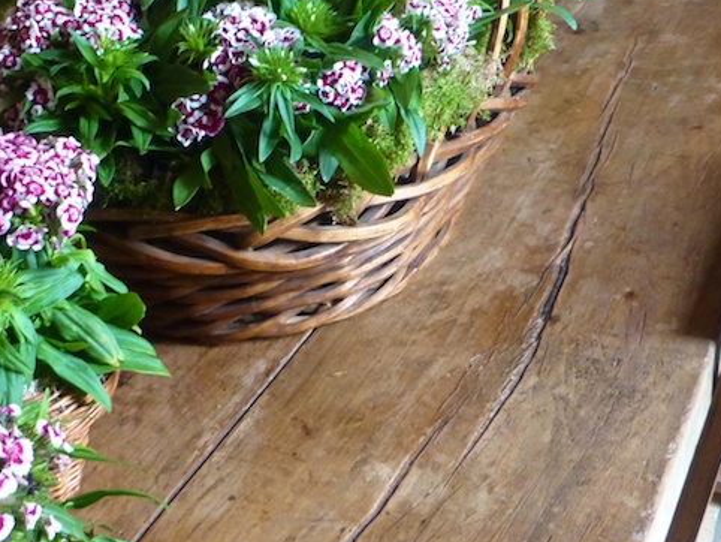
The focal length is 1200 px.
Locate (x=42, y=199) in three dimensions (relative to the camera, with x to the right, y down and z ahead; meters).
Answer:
(-0.25, -0.06, 0.93)

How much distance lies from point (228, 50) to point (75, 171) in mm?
180

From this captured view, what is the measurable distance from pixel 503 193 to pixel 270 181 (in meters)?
0.52

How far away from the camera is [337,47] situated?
1073mm

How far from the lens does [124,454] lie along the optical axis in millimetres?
1087

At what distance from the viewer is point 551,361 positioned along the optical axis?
1193mm

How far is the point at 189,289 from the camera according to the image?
3.81 ft

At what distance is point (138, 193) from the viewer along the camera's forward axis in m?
1.09

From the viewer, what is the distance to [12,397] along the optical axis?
2.86ft

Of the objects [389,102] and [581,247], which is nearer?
[389,102]

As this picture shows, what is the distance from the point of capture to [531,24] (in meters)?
1.57

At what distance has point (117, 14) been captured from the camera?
42.6 inches

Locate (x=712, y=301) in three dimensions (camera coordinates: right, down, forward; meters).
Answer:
(0.37, 0.03, 1.28)

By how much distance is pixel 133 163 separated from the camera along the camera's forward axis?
1.10 m

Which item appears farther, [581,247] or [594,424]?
[581,247]

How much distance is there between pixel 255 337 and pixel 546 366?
29 centimetres

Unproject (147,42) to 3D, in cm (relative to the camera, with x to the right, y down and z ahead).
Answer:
(-20, -22, 112)

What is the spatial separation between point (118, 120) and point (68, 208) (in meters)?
0.18

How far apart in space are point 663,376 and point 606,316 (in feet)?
0.37

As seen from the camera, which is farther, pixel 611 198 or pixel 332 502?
pixel 611 198

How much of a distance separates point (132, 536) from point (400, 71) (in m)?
0.48
